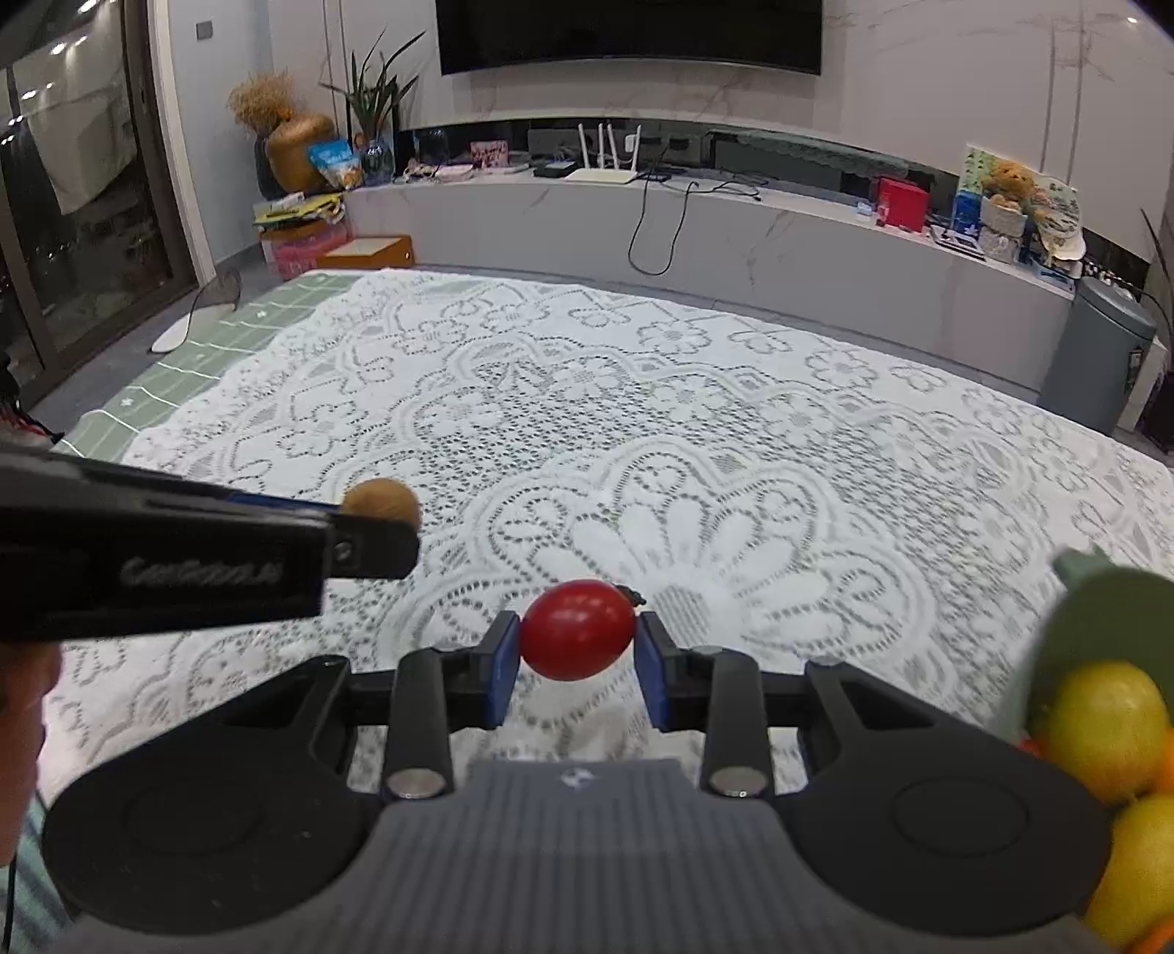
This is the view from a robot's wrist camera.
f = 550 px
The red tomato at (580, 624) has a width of 0.031 metres.
